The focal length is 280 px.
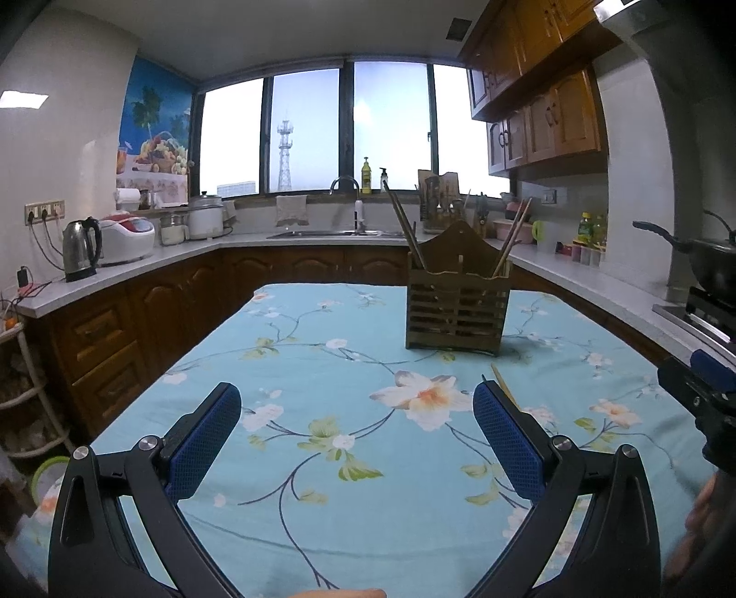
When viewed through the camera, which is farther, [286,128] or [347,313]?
[286,128]

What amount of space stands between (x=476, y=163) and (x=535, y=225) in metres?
0.971

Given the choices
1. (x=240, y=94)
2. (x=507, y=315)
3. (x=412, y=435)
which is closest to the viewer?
(x=412, y=435)

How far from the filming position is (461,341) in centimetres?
38.6

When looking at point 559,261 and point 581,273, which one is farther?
point 559,261

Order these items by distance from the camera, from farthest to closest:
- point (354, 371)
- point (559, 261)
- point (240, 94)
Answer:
point (240, 94) → point (559, 261) → point (354, 371)

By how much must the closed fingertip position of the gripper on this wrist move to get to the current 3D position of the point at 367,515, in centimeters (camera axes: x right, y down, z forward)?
(1.0, 11.5, 2.7)

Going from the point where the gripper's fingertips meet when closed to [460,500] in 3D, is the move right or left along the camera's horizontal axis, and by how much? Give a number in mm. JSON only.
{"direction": "right", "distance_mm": 80}

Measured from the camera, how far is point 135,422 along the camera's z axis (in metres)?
0.216

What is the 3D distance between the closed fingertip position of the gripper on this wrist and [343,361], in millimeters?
246

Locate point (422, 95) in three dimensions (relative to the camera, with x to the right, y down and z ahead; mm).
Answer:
(537, -1621, 1750)

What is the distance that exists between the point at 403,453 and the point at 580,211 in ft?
5.242

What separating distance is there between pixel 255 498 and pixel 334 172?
2143 millimetres

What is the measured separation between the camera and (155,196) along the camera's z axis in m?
1.482

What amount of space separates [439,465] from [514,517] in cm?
8.1

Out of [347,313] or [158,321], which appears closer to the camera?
[347,313]

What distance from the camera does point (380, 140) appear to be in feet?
6.215

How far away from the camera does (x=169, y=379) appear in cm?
30.1

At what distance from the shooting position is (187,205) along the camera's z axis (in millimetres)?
1641

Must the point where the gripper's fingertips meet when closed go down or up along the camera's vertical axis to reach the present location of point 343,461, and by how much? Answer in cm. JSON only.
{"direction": "down", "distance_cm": 9.7}

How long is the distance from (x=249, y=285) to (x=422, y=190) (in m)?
1.188

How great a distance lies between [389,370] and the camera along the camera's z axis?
1.151 feet

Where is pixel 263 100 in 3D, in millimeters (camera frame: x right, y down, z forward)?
(-744, -1667, 1822)

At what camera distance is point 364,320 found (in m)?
0.508

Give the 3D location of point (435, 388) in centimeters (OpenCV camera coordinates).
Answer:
(9.4, 10.0, 31.0)

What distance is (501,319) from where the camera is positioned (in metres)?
0.360

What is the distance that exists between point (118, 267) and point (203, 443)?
1.214 m
